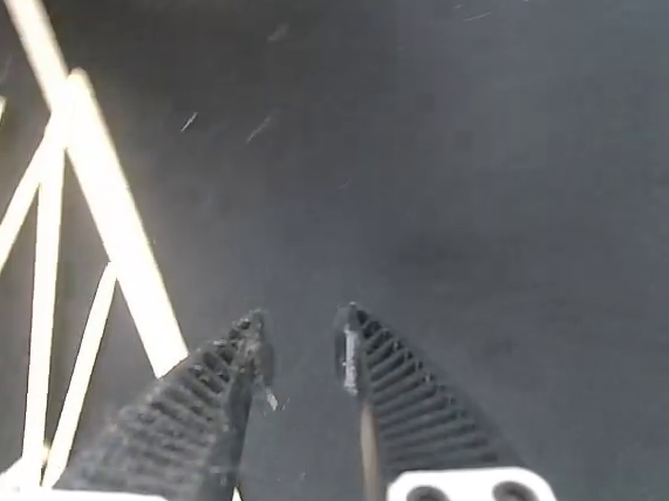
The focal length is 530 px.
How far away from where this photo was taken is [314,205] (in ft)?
0.65

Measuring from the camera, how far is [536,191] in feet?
0.69

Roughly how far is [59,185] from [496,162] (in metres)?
0.16

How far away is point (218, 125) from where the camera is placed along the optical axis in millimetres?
192

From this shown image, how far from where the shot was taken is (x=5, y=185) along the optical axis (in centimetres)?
18.3

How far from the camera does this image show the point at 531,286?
8.33 inches

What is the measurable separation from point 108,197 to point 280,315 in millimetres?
74

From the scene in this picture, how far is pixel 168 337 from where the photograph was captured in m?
0.19

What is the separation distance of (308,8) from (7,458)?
0.639 feet

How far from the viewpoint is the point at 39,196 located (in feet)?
0.61

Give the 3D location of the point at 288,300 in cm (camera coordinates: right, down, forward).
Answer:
(-1.7, 1.9, 19.8)

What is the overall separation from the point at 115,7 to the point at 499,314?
18.1cm

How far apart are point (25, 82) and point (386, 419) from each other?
17.0 cm

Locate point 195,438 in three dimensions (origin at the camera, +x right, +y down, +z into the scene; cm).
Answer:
(-2.4, 3.3, 9.1)

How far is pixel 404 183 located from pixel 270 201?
0.05m

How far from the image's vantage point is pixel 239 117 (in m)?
0.19

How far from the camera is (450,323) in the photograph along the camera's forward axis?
8.17 inches

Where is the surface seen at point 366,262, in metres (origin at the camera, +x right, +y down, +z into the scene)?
(0.012, 0.005, 0.201)
